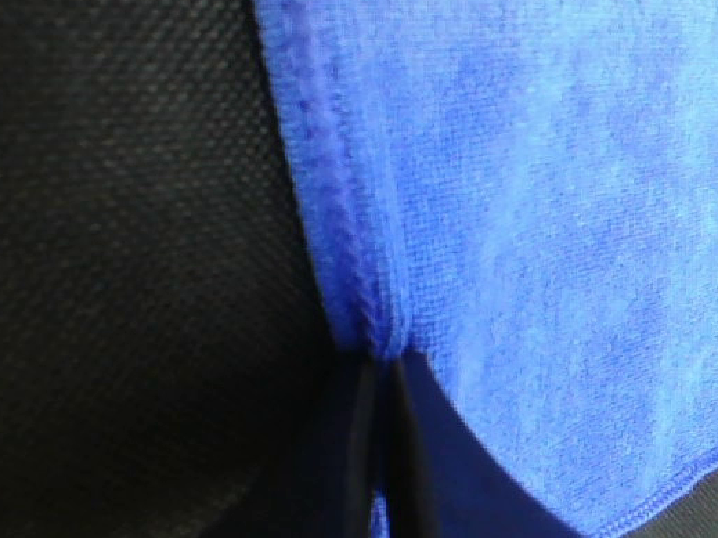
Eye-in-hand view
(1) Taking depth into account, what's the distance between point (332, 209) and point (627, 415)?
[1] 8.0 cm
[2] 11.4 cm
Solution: [2] 11.4 cm
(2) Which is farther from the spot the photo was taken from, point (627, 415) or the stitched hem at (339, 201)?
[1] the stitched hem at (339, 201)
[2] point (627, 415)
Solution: [2] point (627, 415)
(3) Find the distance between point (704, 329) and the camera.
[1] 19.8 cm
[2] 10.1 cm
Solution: [1] 19.8 cm
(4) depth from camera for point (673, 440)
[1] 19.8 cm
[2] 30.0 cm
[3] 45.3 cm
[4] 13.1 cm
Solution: [1] 19.8 cm
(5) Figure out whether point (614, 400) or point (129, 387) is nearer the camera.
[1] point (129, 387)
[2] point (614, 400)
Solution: [1] point (129, 387)
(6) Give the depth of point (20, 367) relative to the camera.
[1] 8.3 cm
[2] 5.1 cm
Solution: [1] 8.3 cm
